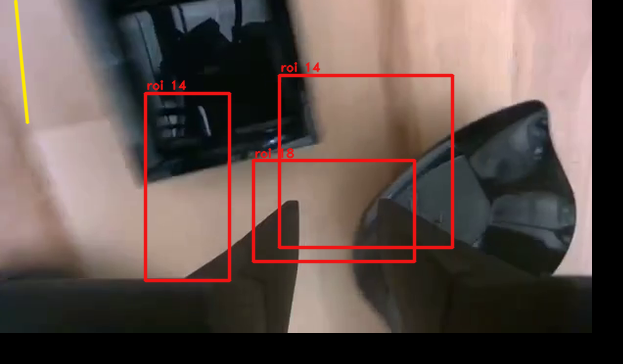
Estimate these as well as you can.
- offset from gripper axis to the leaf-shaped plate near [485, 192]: Right 0.05m, then up 0.00m.
